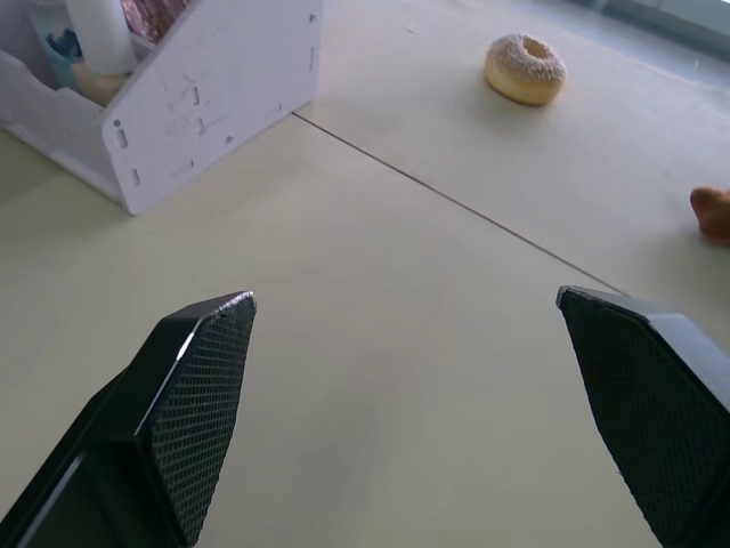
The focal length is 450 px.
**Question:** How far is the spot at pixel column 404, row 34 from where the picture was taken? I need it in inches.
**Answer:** 20.0 in

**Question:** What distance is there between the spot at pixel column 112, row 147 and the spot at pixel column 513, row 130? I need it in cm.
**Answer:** 34.2 cm

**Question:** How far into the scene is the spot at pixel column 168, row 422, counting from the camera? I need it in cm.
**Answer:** 6.0 cm

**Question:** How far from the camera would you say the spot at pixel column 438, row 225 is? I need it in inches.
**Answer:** 12.9 in

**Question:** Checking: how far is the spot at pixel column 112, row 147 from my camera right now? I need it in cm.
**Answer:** 23.8 cm

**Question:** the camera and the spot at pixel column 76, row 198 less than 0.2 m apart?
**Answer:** no

